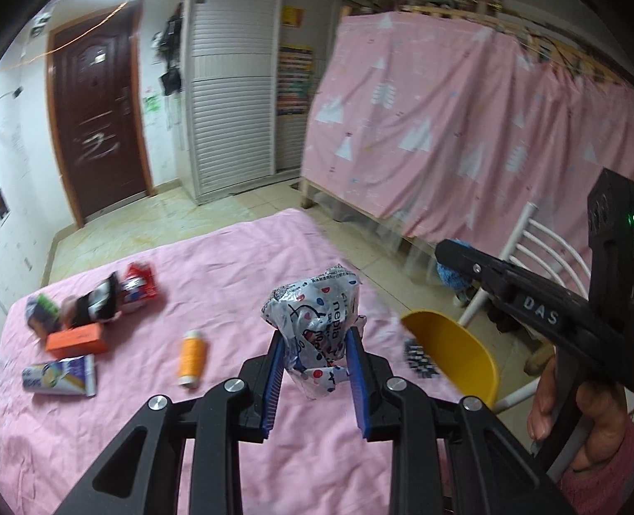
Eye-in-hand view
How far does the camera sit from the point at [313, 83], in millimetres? 1991 mm, roughly.
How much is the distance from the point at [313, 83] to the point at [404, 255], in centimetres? It's about 179.4 cm.
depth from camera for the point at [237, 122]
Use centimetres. 175.9 cm from the camera.
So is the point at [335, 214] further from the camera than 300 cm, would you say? no
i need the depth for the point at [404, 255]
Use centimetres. Around 146.1 cm.
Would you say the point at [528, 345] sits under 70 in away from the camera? yes
